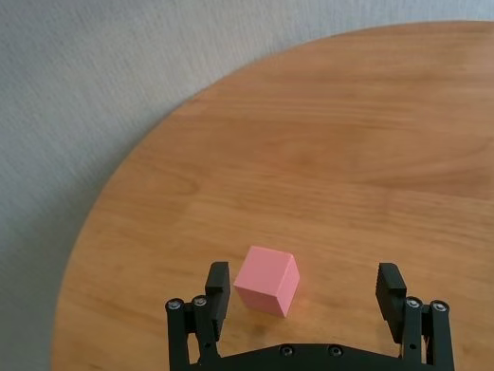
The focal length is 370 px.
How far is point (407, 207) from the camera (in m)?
0.285
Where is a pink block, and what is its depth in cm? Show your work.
Position in the image: (267, 280)
Opposite edges: (258, 309), (275, 250)
Span in the image = √((275 − 258)² + (309 − 250)²) = 61 px
True span ≈ 4.0 cm
Depth = focal length × true span / span in the image = 370 × 4.0 / 61 = 24.3 cm
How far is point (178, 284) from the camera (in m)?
0.276
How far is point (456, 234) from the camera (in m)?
0.260
